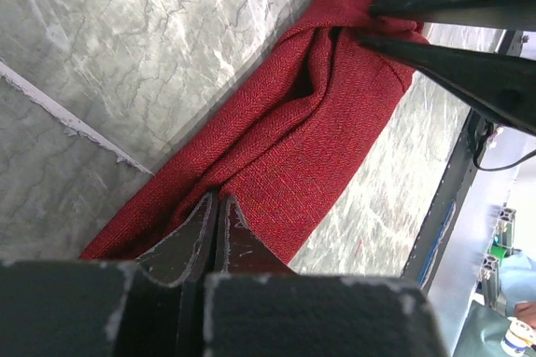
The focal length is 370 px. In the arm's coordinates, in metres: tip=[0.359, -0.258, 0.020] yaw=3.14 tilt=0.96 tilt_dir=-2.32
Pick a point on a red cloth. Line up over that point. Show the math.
Red cloth: pixel (284, 147)
Spot straight below the gripper: (205, 196)
Error right in the picture ≈ 0.028 m
Error up in the picture ≈ 0.021 m
Picture right, in the arm's axes = (cos(yaw), sin(yaw)) = (cos(3.14), sin(3.14)) = (-1.000, 0.002)
Picture up, in the arm's axes = (-sin(yaw), cos(yaw)) = (-0.002, -1.000)
Move = error right × picture right + error up × picture up = 0.028 × (-1.000, 0.002) + 0.021 × (-0.002, -1.000) = (-0.028, -0.021) m
New position = tip + move = (0.359, -0.258) + (-0.028, -0.021) = (0.331, -0.279) m
Length of the move = √((-0.028)² + (-0.021)²) = 0.035 m
Lined up to begin with (within 0.02 m)? 0.035 ≥ 0.02, so no
